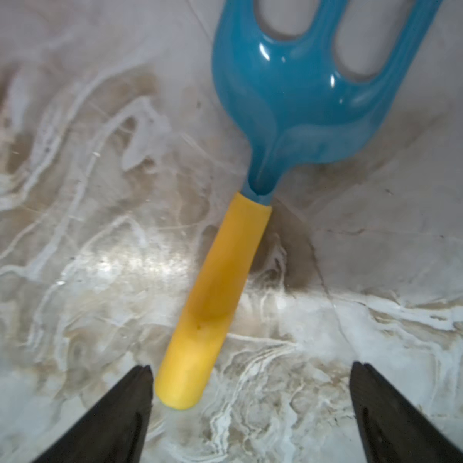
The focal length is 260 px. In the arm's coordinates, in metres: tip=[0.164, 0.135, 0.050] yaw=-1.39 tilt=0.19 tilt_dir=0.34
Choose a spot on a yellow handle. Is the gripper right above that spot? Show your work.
Yellow handle: pixel (213, 305)
Spot straight below the gripper: (257, 310)
Error right in the picture ≈ -0.018 m
Error up in the picture ≈ 0.017 m
Picture right, in the arm's axes = (cos(yaw), sin(yaw)) = (cos(-1.39), sin(-1.39)) = (0.180, -0.984)
Picture up, in the arm's axes = (-sin(yaw), cos(yaw)) = (0.984, 0.180)
Move = error right · picture right + error up · picture up = -0.018 · (0.180, -0.984) + 0.017 · (0.984, 0.180) = (0.013, 0.021) m
Target = tip + move = (0.164, 0.135) + (0.013, 0.021) = (0.177, 0.156) m
Distance to move = √(0.013² + 0.021²) = 0.025 m
Lined up (within 0.02 m)? 0.025 ≥ 0.02, so no
